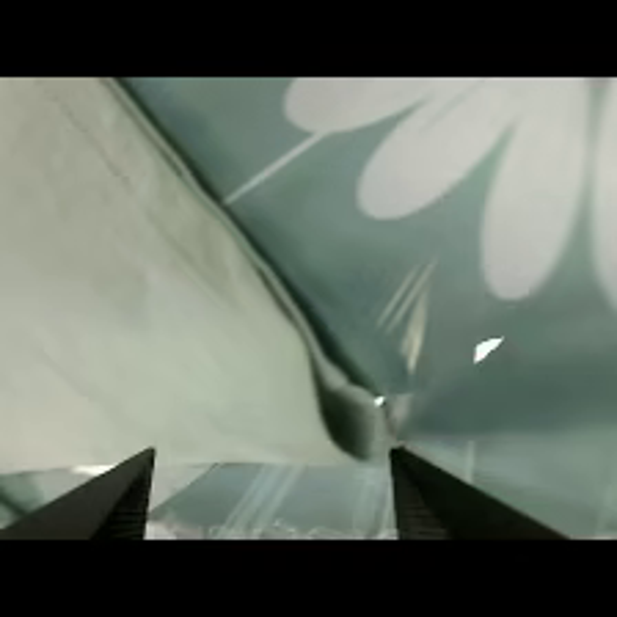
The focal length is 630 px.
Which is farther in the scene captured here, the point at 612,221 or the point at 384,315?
the point at 384,315

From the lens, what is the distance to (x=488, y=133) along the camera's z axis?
0.377 ft

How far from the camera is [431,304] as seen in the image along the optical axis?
0.486 ft

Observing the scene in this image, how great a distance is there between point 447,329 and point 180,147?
78mm

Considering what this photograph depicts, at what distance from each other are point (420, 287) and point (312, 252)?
0.027 m

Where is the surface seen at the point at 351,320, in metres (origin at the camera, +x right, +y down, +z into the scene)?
(0.022, -0.006, 0.165)

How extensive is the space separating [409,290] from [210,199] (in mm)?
54

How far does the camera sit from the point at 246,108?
13.6 cm

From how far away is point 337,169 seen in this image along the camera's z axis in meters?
0.135

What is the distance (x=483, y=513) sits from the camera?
144mm

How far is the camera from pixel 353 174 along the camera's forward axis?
134 millimetres

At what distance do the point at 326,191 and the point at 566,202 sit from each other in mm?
49

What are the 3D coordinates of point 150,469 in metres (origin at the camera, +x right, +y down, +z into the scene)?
(-0.034, 0.037, 0.184)

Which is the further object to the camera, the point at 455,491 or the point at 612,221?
the point at 455,491

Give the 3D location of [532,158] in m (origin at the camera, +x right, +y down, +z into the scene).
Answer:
(0.048, -0.033, 0.114)

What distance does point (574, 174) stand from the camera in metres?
0.113

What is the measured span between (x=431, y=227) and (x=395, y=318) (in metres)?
0.030

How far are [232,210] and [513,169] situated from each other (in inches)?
2.68

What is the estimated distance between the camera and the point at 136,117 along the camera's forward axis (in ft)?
0.499

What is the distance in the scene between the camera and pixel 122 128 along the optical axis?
0.157 m
